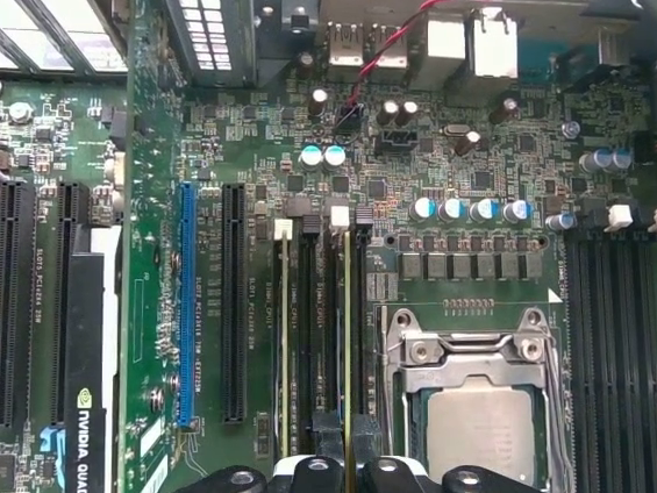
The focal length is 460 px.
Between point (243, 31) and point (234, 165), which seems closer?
point (243, 31)

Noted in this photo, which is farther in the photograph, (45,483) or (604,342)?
(604,342)

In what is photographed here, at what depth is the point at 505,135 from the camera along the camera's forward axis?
0.202m

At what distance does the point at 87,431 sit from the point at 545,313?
6.87 inches

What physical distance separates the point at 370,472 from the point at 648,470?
152 millimetres

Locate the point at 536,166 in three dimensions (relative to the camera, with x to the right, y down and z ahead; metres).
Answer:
(0.090, -0.034, 0.202)

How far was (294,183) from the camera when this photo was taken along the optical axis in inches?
7.36

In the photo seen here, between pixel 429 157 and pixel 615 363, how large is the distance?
0.118 meters

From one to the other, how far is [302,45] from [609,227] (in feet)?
0.470

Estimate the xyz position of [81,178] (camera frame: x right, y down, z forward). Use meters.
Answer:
(-0.097, -0.027, 0.178)

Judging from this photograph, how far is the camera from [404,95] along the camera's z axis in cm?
19.5

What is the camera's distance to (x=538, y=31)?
0.186 meters

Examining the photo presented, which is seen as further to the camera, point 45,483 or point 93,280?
point 45,483

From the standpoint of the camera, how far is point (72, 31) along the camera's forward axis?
0.151 metres

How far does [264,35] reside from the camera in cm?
18.0

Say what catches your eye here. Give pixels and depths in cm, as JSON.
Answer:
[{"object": "CPU socket", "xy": [479, 414], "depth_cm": 18.0}]

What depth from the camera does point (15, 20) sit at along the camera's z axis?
14.4cm

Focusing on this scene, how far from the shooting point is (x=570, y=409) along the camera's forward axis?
193 millimetres
